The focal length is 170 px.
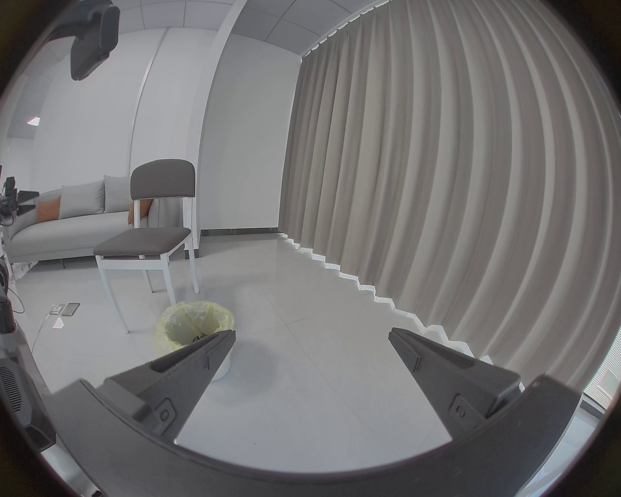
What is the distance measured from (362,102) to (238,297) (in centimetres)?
184.4

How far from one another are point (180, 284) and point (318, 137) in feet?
6.141

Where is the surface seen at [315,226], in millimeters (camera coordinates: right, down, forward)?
(71, -244, 1868)

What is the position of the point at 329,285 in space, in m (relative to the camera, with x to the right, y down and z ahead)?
(0.155, 0.292, 1.303)

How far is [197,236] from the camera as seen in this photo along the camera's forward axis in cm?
141.0

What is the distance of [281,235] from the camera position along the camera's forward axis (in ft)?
8.505

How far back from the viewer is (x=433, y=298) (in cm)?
81.3

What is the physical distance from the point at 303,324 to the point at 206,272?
2.948 ft

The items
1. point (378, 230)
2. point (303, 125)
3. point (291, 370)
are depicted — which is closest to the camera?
point (291, 370)

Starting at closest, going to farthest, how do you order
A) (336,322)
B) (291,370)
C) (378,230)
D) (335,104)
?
(291,370) < (336,322) < (378,230) < (335,104)

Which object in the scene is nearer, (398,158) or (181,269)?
(398,158)

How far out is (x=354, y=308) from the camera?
1.046 meters

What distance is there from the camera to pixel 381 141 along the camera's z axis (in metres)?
1.113

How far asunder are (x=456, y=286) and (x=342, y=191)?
44.45 inches

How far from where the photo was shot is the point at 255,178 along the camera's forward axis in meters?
2.188

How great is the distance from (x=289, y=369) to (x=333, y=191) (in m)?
1.490

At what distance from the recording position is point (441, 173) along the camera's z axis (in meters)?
0.734

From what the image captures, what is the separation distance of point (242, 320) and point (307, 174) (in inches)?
65.06

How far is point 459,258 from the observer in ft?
2.280

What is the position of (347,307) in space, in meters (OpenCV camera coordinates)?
(0.247, 0.388, 1.050)

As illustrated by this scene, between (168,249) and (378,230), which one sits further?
(378,230)

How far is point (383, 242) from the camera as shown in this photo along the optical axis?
118.1cm

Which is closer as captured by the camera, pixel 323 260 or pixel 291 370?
pixel 291 370
